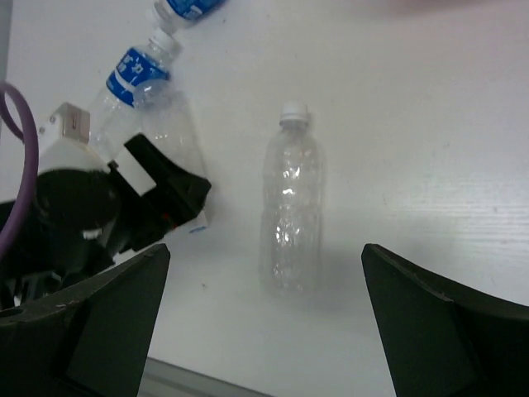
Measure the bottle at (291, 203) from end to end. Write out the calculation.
True span ~ 22.7 cm
Edges: (287, 295), (296, 101)
Span in the image = sqrt((296 - 287)**2 + (295 - 101)**2) = 194 px
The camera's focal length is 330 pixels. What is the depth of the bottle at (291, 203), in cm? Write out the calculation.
Distance = focal length * true span / span in the image = 330 * 22.7 / 194 = 38.6 cm
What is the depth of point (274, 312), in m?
0.392
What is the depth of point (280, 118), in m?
0.384
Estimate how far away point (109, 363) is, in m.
0.095
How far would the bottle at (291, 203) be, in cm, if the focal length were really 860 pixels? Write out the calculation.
Distance = focal length * true span / span in the image = 860 * 22.7 / 194 = 100.6 cm
